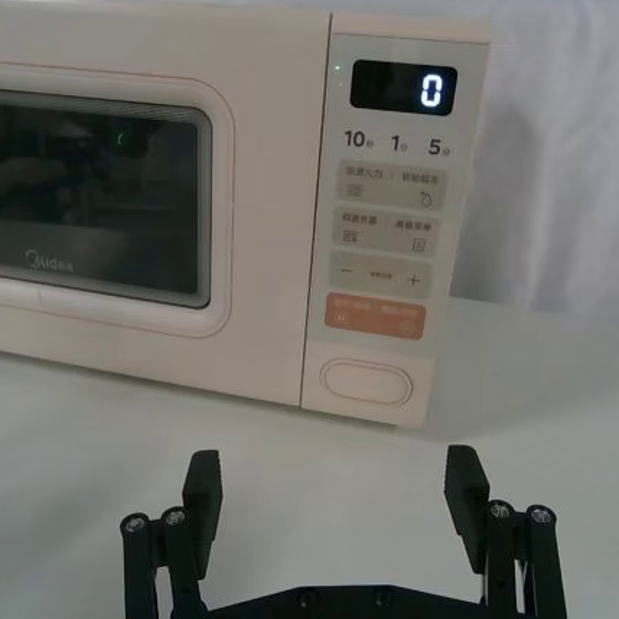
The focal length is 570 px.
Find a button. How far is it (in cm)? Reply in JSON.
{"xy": [367, 383], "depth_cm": 35.5}
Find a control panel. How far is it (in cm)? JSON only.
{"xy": [394, 217], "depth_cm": 31.3}
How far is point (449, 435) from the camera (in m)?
0.38
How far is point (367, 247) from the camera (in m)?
0.32
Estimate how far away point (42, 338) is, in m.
0.40
